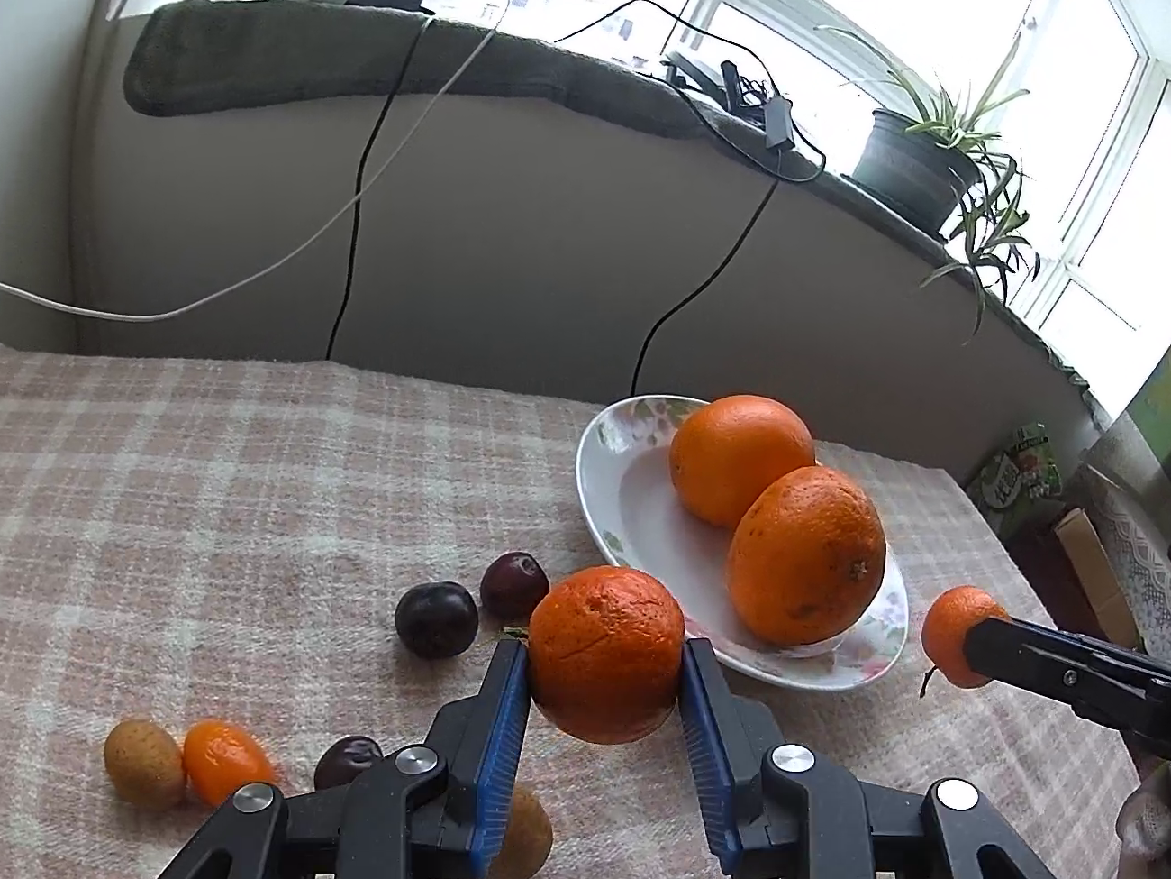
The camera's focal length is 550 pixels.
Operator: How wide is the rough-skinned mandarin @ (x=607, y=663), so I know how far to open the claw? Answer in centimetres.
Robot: 3.2 cm
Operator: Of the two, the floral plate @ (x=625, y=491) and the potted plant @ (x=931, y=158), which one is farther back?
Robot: the potted plant
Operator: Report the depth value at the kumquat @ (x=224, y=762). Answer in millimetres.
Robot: 110 mm
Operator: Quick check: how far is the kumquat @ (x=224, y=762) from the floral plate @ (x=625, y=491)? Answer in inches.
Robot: 7.6 in
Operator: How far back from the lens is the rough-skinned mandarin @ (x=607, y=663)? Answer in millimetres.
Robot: 106 mm
